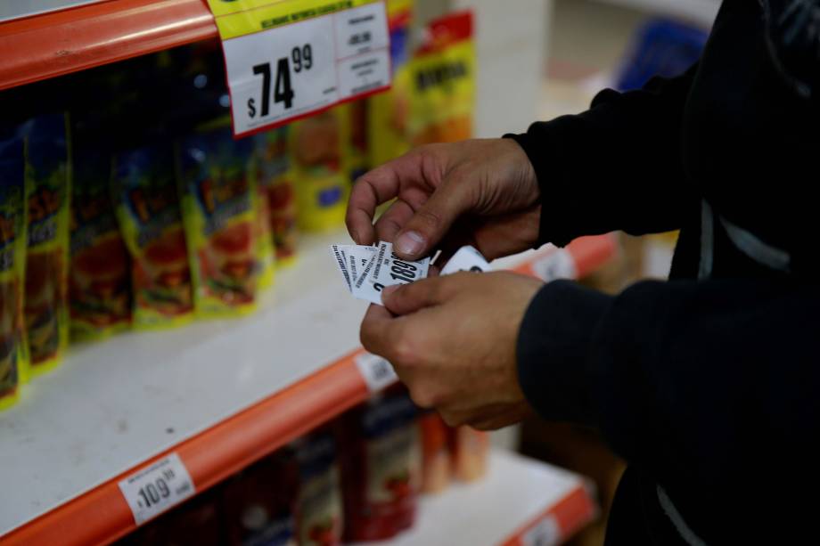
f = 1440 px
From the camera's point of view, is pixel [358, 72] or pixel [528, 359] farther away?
pixel [358, 72]
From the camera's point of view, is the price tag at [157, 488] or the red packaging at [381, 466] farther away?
the red packaging
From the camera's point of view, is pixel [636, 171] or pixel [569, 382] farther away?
pixel [636, 171]
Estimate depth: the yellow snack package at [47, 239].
1.151 m
